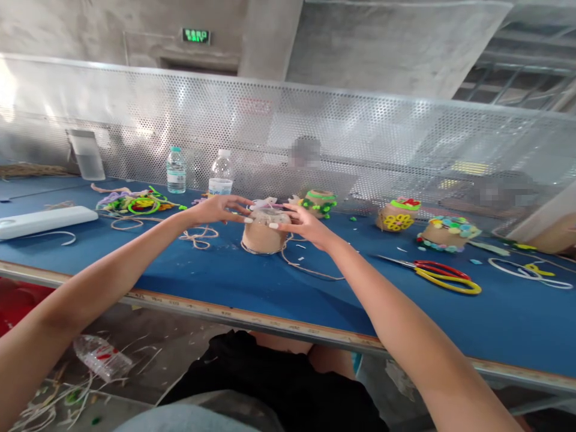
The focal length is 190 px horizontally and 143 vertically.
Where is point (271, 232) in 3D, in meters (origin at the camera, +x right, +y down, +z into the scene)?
(-0.033, 0.039, 0.356)

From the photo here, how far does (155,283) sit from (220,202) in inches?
7.88

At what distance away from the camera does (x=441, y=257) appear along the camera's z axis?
0.597 meters

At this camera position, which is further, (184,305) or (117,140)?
(117,140)

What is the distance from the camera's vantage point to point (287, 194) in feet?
2.771

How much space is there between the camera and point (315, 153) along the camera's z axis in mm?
1319

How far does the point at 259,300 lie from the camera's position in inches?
10.72

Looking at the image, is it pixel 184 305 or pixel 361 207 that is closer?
pixel 184 305

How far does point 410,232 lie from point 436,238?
5.05 inches

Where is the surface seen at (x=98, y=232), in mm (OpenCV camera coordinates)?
(-399, 46, 338)

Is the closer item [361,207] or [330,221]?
[330,221]

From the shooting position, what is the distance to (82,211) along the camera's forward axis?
0.369 meters

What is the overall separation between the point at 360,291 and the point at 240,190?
29.53 inches

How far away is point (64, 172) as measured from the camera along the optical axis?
24.63 inches

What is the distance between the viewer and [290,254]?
0.426m

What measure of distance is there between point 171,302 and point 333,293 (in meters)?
0.254

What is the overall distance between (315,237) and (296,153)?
1110mm

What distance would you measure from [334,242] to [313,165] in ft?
3.581

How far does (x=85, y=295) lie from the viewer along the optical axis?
0.186 metres

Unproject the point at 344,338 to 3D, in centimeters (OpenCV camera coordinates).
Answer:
(7.4, 21.6, 26.7)

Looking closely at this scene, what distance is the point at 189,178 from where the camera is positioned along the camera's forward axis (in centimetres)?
74.4
